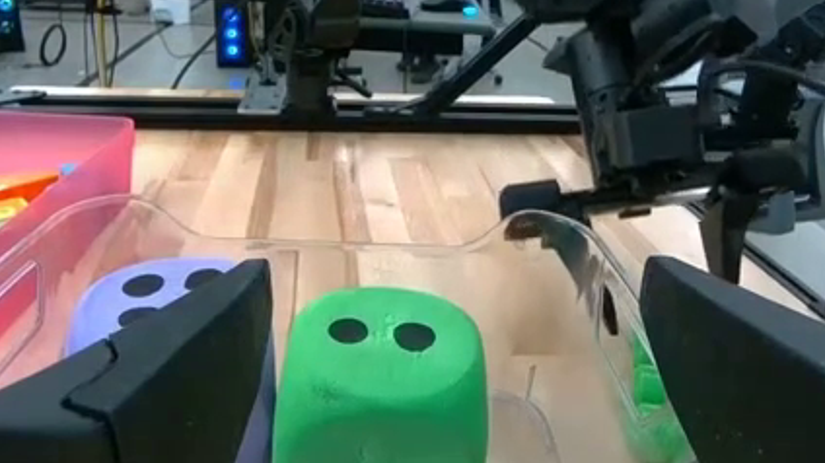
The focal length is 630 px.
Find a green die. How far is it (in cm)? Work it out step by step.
Location: (382, 407)
Endpoints: (279, 402), (487, 402)
Size in pixels = 487 - 279 = 208 px
Actual size ≈ 7.6 cm
Depth = focal length × actual size / size in pixels = 630 × 7.6 / 208 = 23.0 cm
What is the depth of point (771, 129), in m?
0.85
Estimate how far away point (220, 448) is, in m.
0.08
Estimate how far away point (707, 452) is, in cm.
8.8
